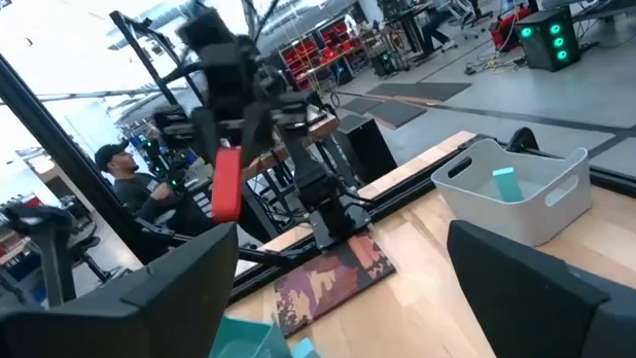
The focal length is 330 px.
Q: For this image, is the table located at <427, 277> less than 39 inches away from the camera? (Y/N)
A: Y.
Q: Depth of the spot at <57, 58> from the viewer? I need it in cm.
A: Approximately 372 centimeters.
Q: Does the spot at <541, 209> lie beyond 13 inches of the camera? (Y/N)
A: Y.
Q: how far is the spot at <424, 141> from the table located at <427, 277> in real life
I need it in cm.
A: Approximately 279 centimeters.
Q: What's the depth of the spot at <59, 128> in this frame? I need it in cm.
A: Approximately 59 centimeters.
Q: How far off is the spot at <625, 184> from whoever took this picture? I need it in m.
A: Approximately 0.44 meters.
